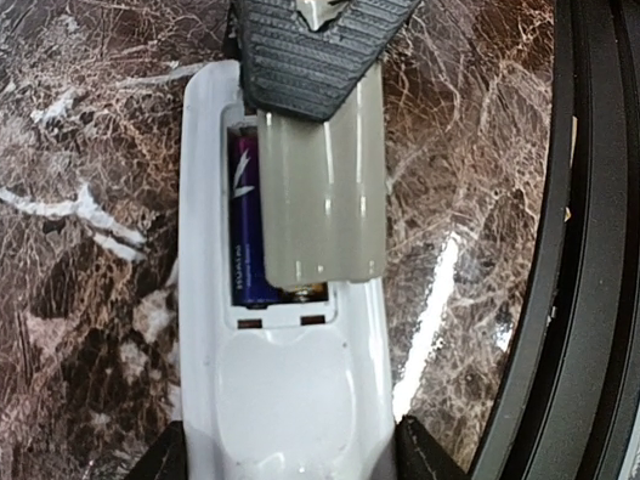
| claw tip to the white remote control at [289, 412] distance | 1.8 centimetres. |
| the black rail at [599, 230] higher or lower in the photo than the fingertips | Higher. |
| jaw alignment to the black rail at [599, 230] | Right by 10.7 centimetres / up by 3.6 centimetres. |
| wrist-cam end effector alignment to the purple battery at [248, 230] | Left by 1.1 centimetres / up by 4.6 centimetres. |
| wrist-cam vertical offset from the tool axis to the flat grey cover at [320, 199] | Up by 6.0 centimetres. |
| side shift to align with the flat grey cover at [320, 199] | Right by 0.4 centimetres. |
